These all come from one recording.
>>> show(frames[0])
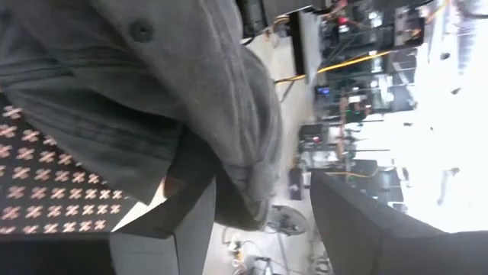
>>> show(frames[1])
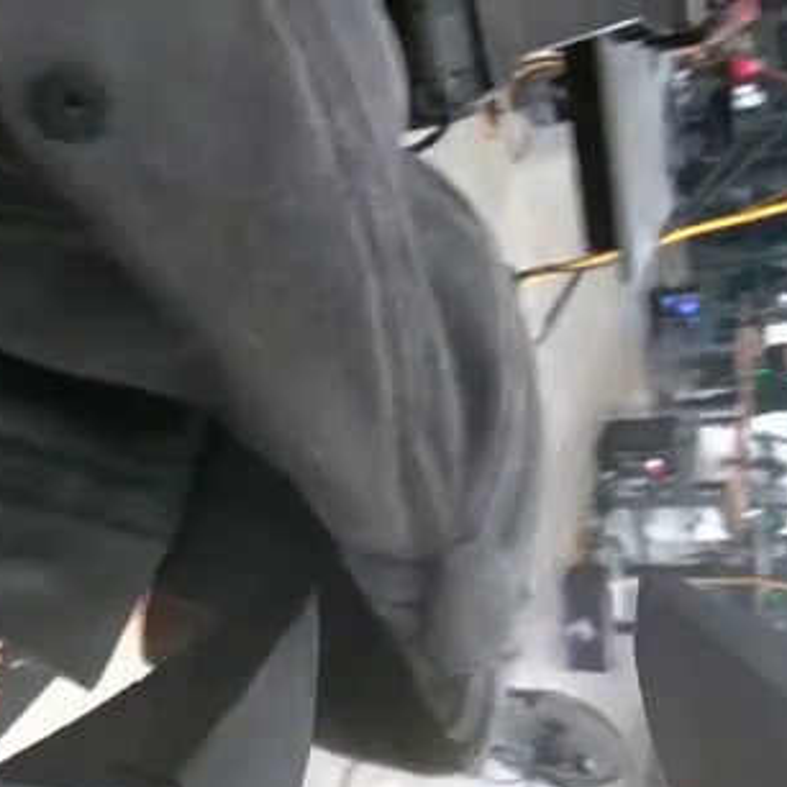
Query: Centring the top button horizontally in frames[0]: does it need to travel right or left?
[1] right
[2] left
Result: [1]
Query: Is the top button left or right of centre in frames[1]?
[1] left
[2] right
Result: [1]
